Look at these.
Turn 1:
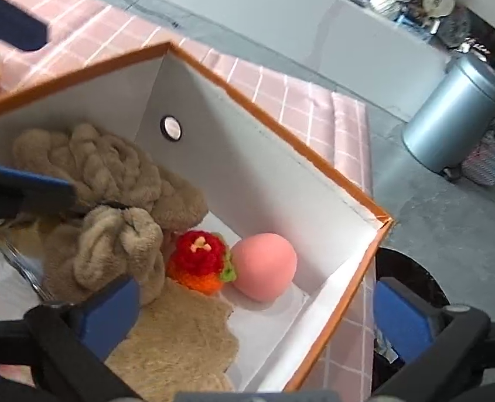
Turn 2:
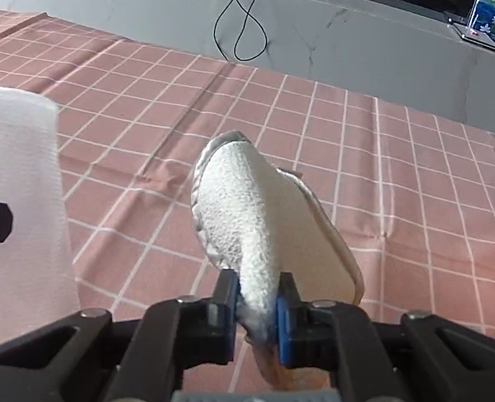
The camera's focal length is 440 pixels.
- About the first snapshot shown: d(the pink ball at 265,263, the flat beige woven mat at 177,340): 9.3 cm.
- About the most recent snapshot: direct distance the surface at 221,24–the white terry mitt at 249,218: 143.3 cm.
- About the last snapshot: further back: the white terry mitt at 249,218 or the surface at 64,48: The surface at 64,48.
